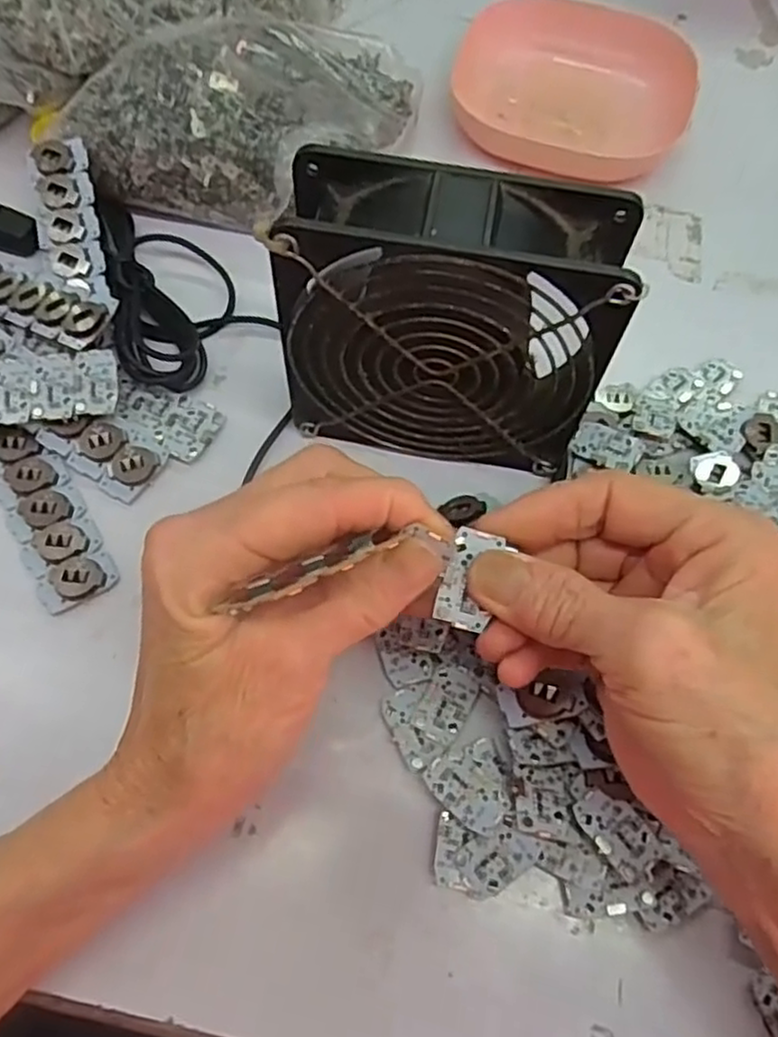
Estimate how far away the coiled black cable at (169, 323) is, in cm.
34.3
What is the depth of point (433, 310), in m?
0.25
